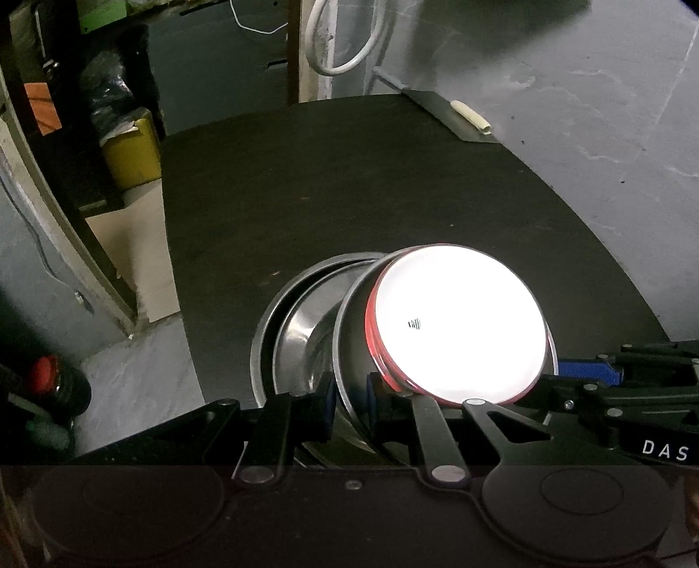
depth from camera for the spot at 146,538 approximately 0.033 m
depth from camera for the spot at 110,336 approximately 0.912 m
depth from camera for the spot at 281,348 approximately 0.198 m
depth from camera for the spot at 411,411 approximately 0.090 m
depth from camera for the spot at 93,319 approximately 0.818 m
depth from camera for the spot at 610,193 approximately 0.311 m
